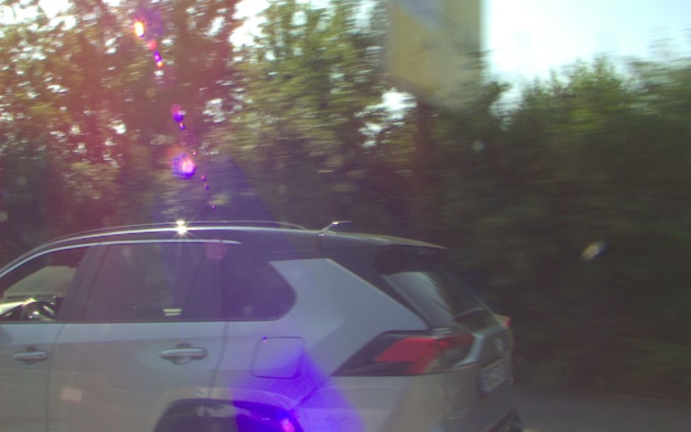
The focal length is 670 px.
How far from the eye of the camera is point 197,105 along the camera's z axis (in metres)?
12.6

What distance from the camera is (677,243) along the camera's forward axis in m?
7.24

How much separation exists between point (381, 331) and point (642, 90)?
5876 millimetres

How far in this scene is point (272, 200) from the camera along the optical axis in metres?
8.70

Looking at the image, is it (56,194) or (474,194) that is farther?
(56,194)

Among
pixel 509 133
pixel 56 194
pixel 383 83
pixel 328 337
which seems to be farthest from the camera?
pixel 56 194

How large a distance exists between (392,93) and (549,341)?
4.74 meters

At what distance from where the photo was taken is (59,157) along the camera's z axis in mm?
11841

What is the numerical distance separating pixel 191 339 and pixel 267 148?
6.75m

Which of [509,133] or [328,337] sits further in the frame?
[509,133]

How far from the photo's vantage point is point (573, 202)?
7283 mm

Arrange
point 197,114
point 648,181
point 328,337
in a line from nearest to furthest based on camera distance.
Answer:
point 328,337 < point 648,181 < point 197,114

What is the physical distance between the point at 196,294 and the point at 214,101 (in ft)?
32.1

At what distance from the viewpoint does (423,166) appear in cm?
820

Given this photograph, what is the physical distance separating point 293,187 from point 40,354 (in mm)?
5795

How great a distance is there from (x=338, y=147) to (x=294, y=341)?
688 cm

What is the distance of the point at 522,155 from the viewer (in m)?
7.85

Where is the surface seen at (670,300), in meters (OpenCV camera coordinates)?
(3.16, 0.83, 7.33)

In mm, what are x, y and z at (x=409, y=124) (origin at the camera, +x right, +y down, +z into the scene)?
(728, -1045, 8376)

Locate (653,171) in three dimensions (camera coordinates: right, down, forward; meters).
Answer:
(3.07, -0.42, 7.56)

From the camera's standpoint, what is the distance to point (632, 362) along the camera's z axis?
719cm

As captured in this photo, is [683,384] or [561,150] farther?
[561,150]

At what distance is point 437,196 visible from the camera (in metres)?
7.98
